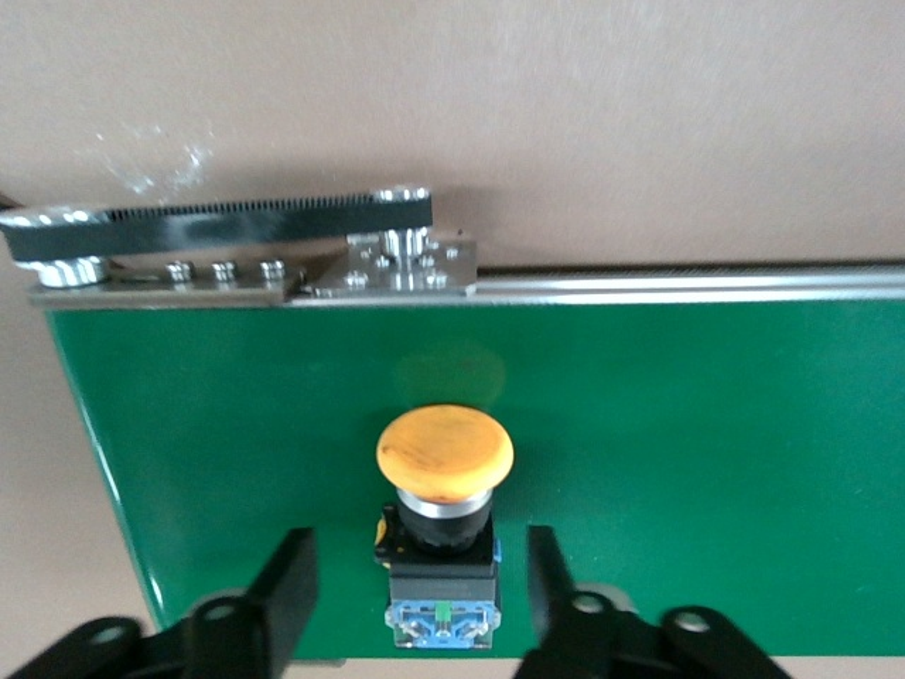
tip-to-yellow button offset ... Right: 7 mm; up: 32 mm; back: 4 mm
